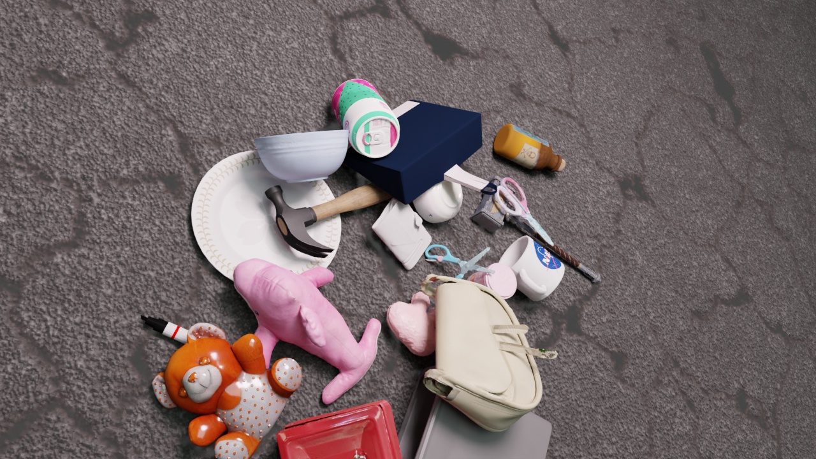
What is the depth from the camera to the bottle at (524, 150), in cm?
123.5
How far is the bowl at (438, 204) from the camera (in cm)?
108.3
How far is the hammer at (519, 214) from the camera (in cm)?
119.1
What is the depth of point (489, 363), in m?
0.837
